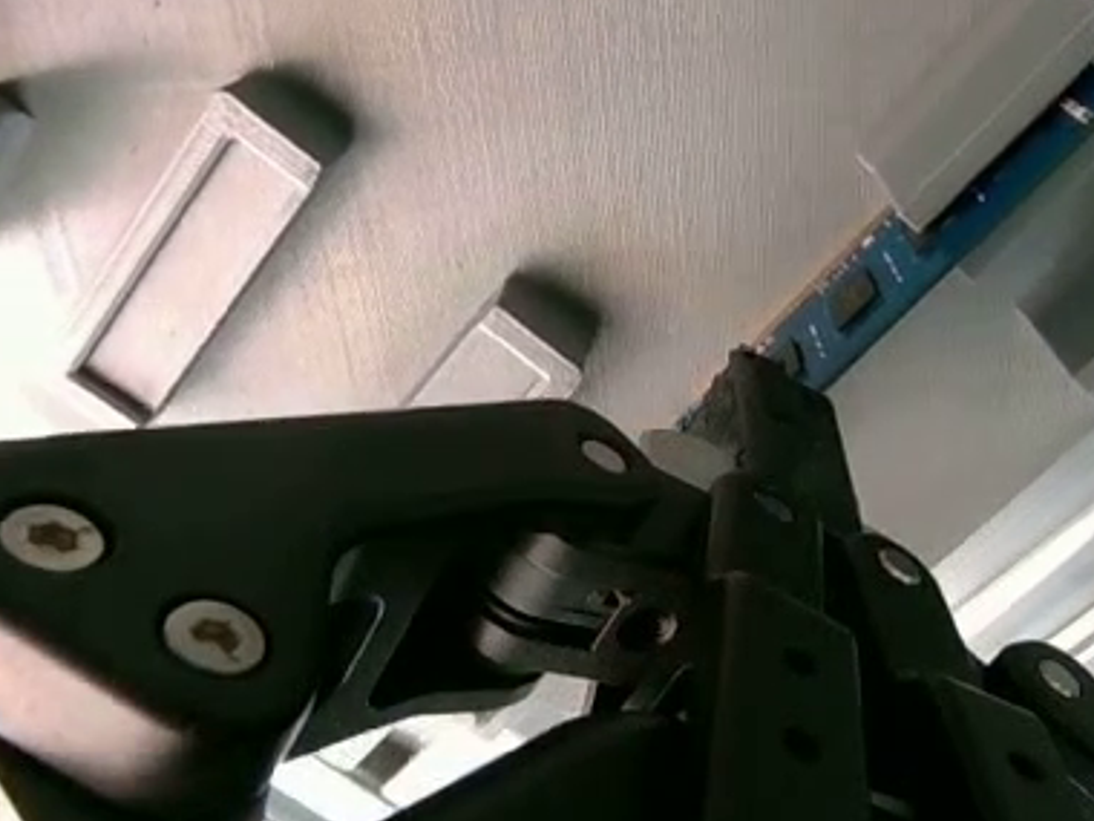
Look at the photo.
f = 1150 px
The longest side of the grey slot block seen at (x=243, y=174) is approximately 57 millimetres.
